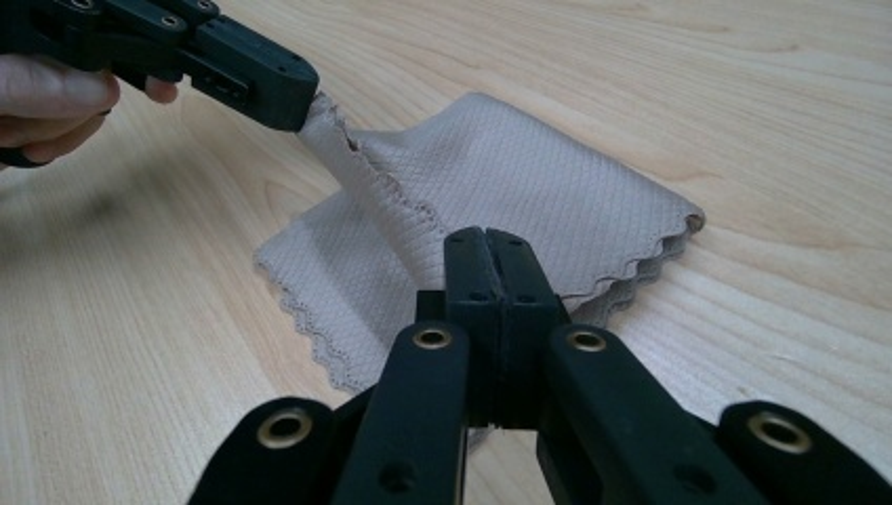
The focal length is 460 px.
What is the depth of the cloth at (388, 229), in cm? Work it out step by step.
Physical size: about 15.1 cm
Edge pixels: (260, 264), (624, 166)
Size in pixels = sqrt((624 - 260)^2 + (264 - 166)^2) = 377 px
Distance = focal length * physical size / size in pixels = 460 * 15.1 / 377 = 18.4 cm
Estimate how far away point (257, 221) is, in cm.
21.2
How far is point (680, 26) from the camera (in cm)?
24.2
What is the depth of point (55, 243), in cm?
23.2
